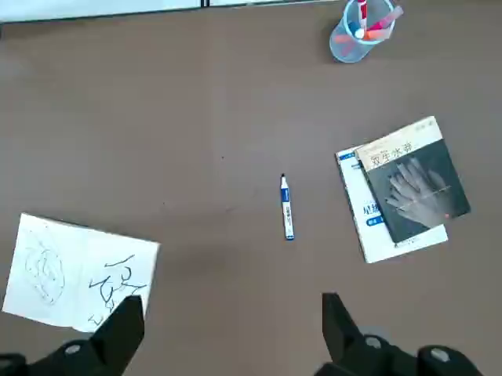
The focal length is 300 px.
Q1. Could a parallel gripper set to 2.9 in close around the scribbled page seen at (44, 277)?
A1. Nope.

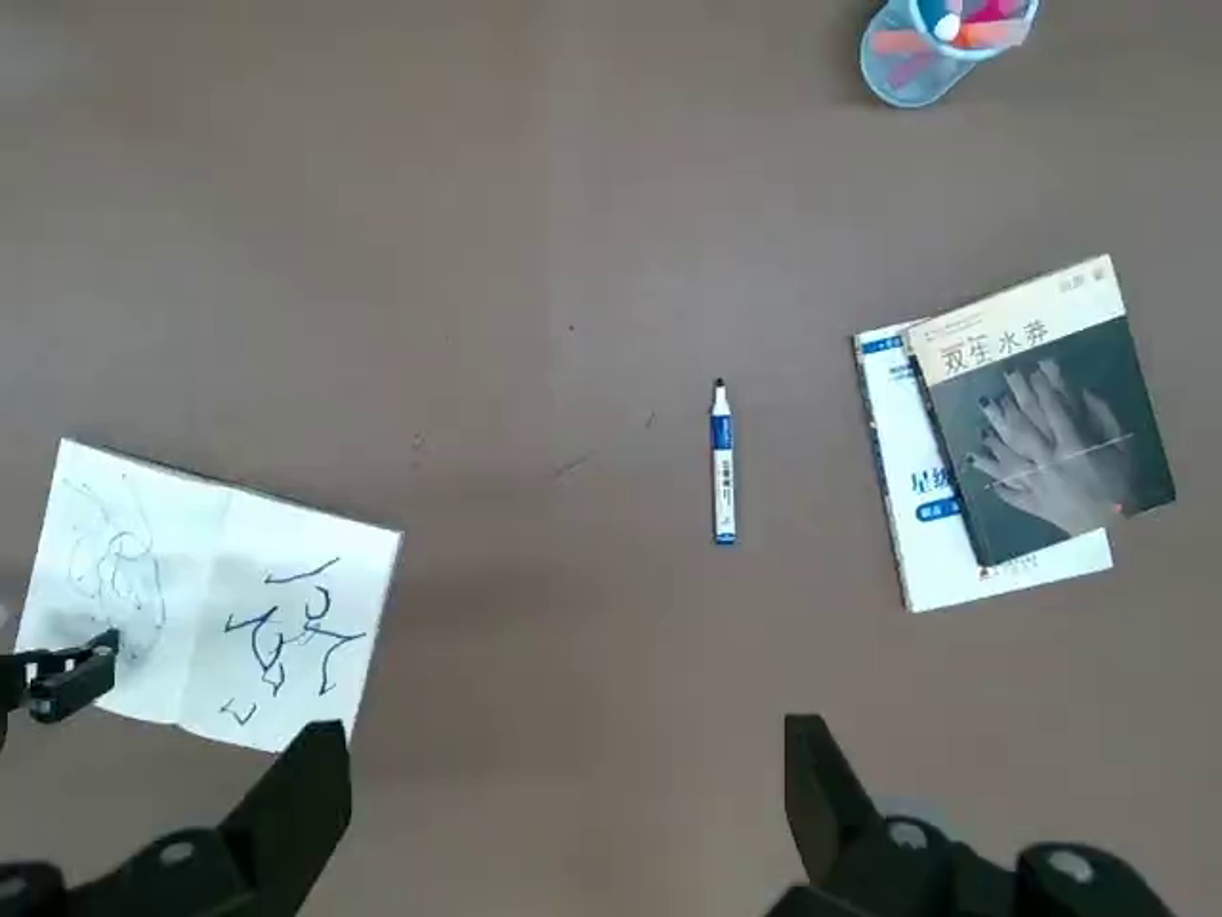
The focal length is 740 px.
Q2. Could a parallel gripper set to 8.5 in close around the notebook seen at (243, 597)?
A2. Nope.

